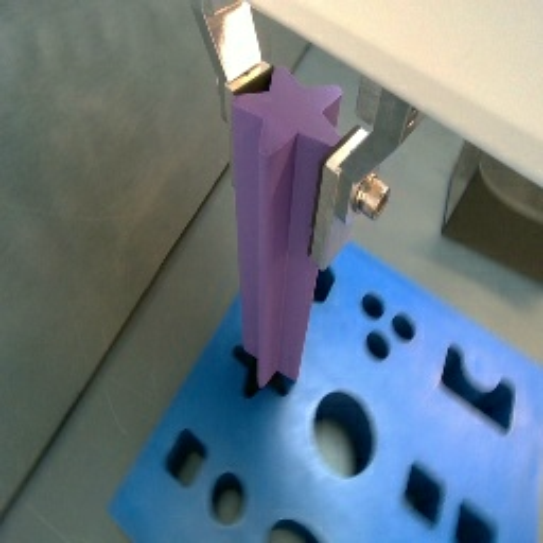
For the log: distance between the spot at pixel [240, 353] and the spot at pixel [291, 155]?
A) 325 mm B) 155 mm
B)
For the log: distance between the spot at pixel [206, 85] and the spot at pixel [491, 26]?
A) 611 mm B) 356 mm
B)
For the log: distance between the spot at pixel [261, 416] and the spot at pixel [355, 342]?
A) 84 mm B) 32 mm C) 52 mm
A)
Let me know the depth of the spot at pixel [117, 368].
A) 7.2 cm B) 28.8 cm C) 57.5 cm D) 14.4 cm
B)
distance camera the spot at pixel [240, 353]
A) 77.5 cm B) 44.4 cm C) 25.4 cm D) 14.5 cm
C)
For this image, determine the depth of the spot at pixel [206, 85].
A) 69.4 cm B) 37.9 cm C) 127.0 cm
B)
